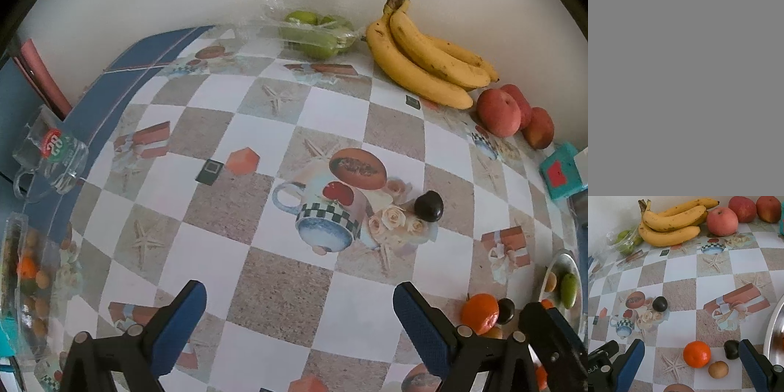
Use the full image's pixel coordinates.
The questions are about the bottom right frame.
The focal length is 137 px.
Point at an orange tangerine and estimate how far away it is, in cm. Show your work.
Location: (696, 354)
Opposite edges: (683, 359), (710, 349)
Size in the image = √((710 - 683)² + (359 - 349)²) = 29 px
Real size ≈ 3.7 cm
Depth = focal length × real size / size in the image = 137 × 3.7 / 29 = 17.5 cm
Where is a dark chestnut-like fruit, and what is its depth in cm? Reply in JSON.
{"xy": [731, 349], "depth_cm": 16.0}
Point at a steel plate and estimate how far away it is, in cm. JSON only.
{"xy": [775, 320], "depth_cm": 14.7}
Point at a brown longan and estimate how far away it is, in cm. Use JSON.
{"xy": [718, 369], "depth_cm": 15.3}
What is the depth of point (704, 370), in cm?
17.7
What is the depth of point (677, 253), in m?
0.291
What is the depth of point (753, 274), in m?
0.217
